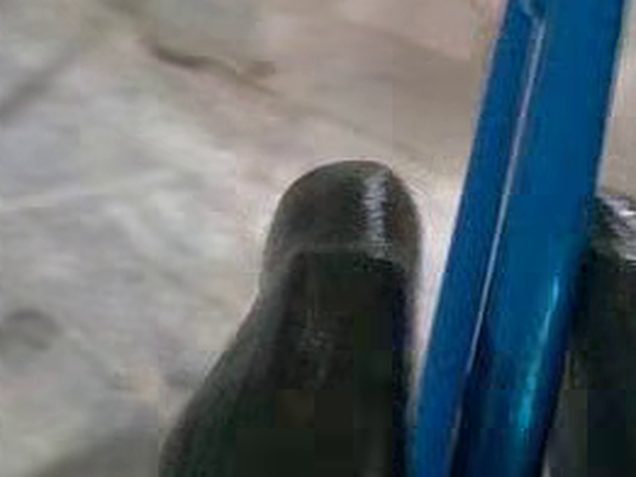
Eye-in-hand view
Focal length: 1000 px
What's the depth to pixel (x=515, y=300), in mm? The camera is 77 mm from pixel (x=515, y=300).
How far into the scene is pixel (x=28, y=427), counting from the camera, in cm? About 83.8 cm.
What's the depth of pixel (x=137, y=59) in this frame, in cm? Estimated at 97.5 cm.
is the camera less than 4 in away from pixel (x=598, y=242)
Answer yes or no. Yes
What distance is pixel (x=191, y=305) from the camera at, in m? Around 0.867 m.
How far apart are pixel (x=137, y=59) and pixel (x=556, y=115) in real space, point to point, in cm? Just about 93.0 cm.
